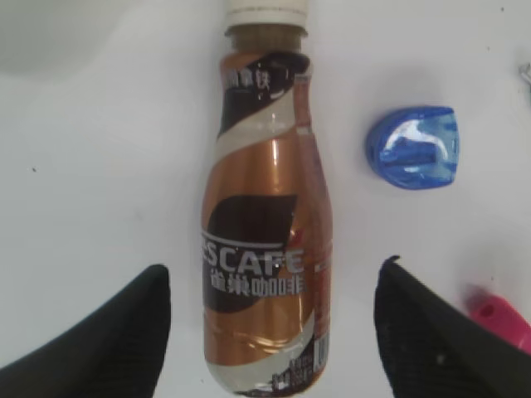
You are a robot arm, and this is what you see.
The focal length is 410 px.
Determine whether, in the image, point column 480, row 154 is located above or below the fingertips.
above
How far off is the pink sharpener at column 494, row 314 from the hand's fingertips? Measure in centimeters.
roughly 13.9 cm
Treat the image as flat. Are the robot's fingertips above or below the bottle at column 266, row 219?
below
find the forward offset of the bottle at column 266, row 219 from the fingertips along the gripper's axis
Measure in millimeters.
roughly 37 mm
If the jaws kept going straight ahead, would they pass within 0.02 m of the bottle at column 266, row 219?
yes
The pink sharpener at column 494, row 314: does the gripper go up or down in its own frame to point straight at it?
down
